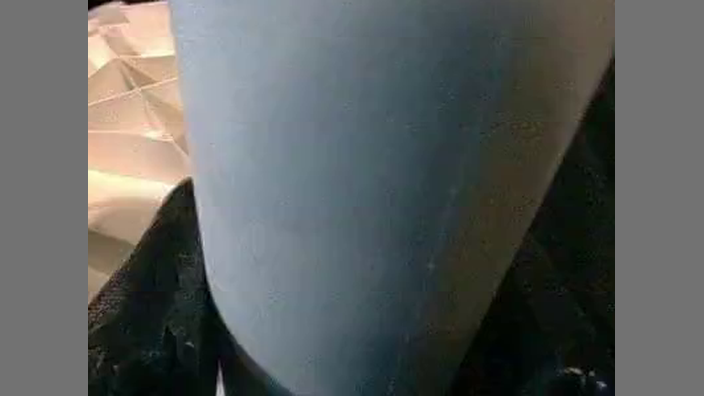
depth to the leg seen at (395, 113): 0.048 meters.
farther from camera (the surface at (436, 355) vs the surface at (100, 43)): The surface at (100, 43).
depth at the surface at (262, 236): 0.059 meters.
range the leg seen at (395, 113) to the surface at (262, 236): 0.022 meters.
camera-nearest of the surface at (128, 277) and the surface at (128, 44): The surface at (128, 277).
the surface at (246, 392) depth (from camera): 0.078 meters.
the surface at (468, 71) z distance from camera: 0.046 meters.
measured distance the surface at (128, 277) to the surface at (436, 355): 0.043 meters.
